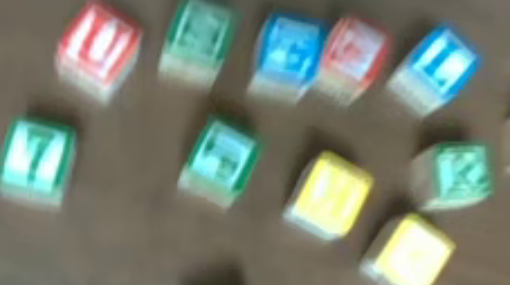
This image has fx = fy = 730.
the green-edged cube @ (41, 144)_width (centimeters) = 3.2
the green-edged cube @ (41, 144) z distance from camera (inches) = 13.3
